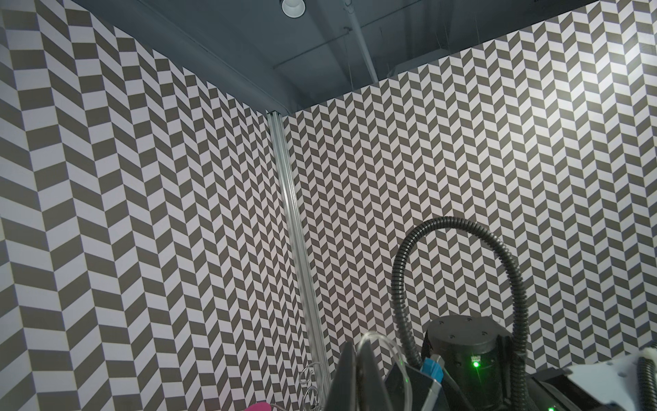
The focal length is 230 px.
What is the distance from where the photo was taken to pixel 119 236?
286 mm

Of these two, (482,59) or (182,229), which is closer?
(182,229)

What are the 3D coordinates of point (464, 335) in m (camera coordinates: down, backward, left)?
(0.097, -0.196, -0.105)

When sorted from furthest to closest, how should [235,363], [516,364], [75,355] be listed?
[235,363] > [75,355] > [516,364]

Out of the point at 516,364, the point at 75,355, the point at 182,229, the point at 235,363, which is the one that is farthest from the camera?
the point at 235,363

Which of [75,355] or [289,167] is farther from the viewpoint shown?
[289,167]

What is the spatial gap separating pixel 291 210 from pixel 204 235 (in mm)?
283

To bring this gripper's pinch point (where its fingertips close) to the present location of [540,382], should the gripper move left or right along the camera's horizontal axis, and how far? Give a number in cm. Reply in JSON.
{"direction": "right", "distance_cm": 18.7}

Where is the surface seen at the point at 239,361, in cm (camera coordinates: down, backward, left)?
(25.3, -42.2, 18.8)

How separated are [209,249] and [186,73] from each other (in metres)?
0.298

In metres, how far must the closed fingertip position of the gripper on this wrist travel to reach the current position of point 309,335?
0.641

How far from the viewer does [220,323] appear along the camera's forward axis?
1.308 feet

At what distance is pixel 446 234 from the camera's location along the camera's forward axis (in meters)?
0.585

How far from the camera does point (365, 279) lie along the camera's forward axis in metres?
0.647

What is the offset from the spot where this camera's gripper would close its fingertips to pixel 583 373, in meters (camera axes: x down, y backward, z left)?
(0.086, -0.114, -0.223)

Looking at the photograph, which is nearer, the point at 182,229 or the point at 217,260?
the point at 182,229

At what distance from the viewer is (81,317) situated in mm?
244

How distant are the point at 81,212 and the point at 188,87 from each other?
0.862ft

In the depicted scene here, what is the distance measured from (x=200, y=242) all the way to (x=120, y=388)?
0.620ft

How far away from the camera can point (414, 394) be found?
0.121m

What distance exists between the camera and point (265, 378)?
474 mm

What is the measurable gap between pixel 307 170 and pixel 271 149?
112mm

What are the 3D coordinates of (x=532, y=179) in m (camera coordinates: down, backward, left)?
(-0.075, -0.531, -0.443)

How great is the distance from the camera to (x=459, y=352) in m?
0.186

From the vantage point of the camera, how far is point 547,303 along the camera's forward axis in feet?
1.766

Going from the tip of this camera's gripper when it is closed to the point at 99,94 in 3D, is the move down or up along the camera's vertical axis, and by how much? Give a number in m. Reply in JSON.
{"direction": "up", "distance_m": 0.192}

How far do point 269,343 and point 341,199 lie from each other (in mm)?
374
